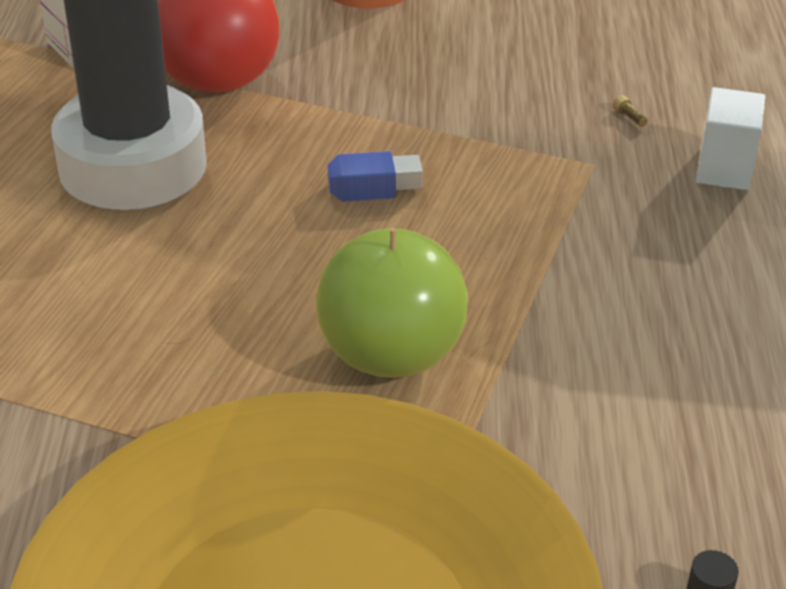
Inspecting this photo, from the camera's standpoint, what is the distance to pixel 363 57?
856mm

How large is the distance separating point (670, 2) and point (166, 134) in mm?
359

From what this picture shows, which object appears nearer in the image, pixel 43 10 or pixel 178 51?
pixel 178 51

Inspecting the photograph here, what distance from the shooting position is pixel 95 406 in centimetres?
62.8

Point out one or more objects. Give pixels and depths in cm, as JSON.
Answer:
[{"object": "block", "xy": [730, 138], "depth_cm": 73.8}, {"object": "bolt", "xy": [629, 110], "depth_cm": 80.2}]

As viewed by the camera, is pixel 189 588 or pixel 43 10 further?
pixel 43 10

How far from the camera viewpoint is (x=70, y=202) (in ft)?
2.43

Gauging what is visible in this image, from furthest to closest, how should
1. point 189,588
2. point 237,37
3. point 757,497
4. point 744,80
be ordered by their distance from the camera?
1. point 744,80
2. point 237,37
3. point 757,497
4. point 189,588

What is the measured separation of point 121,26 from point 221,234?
0.11 metres

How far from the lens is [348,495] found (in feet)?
1.91

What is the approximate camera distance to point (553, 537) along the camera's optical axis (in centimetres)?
54.7

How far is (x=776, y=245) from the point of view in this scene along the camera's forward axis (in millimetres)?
721

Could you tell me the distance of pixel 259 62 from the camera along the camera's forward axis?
79.9cm

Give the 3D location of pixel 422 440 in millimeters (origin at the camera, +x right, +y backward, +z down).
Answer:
(12, -587, 60)

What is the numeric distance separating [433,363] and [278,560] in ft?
0.39

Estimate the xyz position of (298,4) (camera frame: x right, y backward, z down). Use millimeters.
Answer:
(-60, -904, -183)

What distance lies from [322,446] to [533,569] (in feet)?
0.34

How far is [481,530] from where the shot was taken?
22.14 inches
